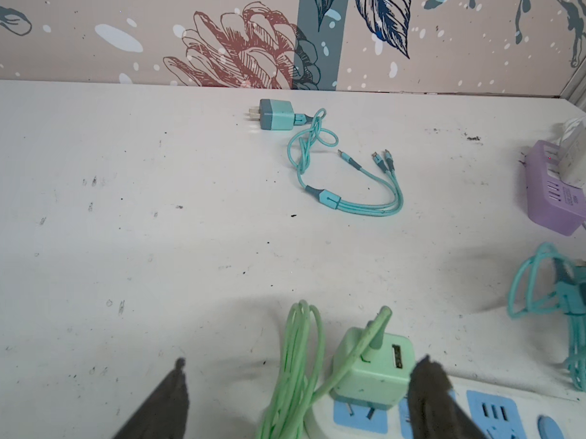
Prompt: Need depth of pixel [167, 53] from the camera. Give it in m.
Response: 0.512 m

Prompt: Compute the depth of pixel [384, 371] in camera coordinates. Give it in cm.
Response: 18.0 cm

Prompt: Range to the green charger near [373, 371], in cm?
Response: 17.9 cm

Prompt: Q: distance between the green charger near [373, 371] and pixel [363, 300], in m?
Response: 0.118 m

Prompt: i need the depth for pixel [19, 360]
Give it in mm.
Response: 230 mm

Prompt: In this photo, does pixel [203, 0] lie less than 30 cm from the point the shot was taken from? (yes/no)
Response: No

